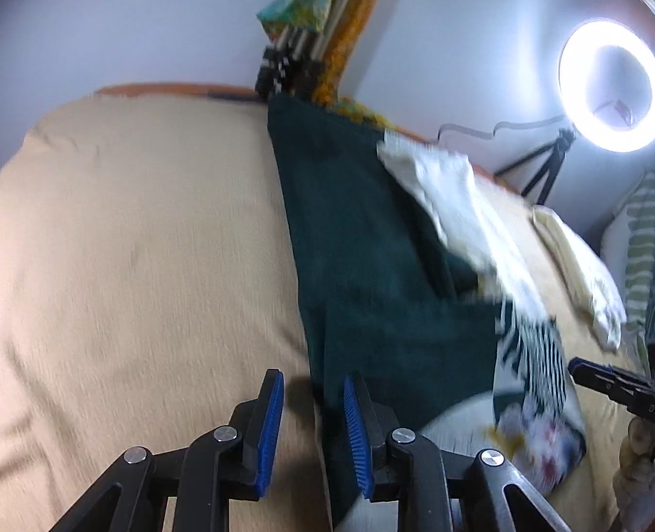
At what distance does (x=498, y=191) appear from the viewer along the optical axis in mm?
439

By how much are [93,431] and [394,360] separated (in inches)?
5.77

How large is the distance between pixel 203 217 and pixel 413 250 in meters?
0.147

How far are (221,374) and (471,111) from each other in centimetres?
52.7

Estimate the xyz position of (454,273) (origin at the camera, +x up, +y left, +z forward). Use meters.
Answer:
(-0.004, -0.091, 0.199)

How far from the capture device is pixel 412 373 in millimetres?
143

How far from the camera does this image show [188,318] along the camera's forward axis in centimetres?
12.9

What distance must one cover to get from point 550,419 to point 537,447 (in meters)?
0.035

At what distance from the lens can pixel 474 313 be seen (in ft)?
0.588

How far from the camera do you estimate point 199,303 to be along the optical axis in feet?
0.446

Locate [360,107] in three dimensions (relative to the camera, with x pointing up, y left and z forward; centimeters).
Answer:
(23.8, -5.1, 40.1)

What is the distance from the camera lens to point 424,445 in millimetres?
66

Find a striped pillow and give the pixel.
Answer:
(642,250)

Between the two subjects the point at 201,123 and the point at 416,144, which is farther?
the point at 416,144

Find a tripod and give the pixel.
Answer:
(560, 153)

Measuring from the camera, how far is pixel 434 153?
385 millimetres

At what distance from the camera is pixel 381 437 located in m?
0.073

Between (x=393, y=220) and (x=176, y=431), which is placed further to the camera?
(x=393, y=220)

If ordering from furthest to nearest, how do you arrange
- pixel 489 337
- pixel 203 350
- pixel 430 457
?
pixel 489 337 > pixel 203 350 > pixel 430 457

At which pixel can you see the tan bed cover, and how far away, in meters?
(113, 255), 0.134 meters
